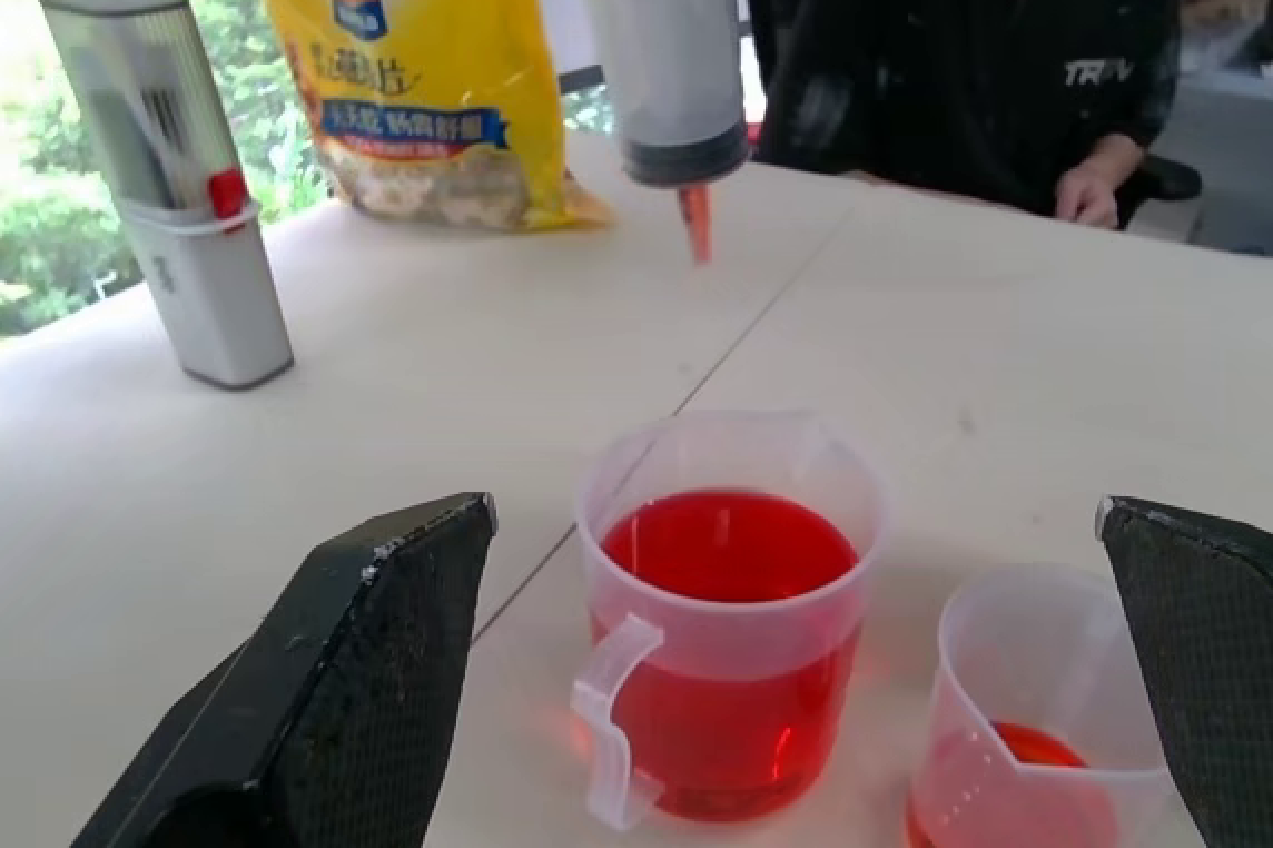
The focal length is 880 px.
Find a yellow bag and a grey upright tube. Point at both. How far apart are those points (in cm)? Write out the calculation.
Yellow bag: at (412, 63), depth ≈ 54.6 cm
Grey upright tube: at (176, 188), depth ≈ 40.6 cm
Offset across the image ≈ 13.8 cm
Depth offset = 54.6 − 40.6 = 14.0 cm
Straight-line distance = √(offset across the image² + depth offset²) = √(13.8² + 14.0²) = 19.7 cm
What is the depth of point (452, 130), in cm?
57.8
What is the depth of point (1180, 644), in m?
0.08
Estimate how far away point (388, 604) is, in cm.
7.3
